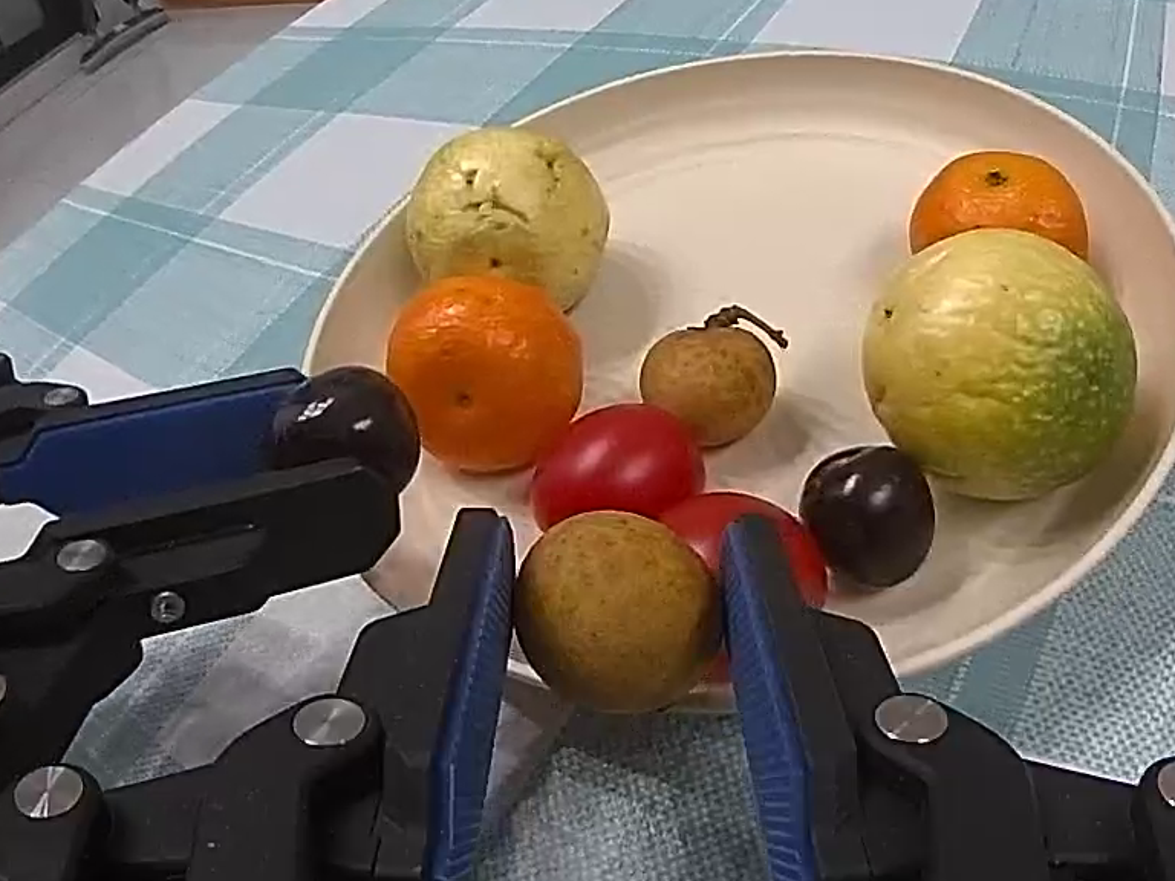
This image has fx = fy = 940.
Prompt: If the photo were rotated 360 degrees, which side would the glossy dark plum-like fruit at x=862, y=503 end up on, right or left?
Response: right

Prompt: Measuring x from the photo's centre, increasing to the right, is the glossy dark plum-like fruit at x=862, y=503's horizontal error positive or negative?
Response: positive

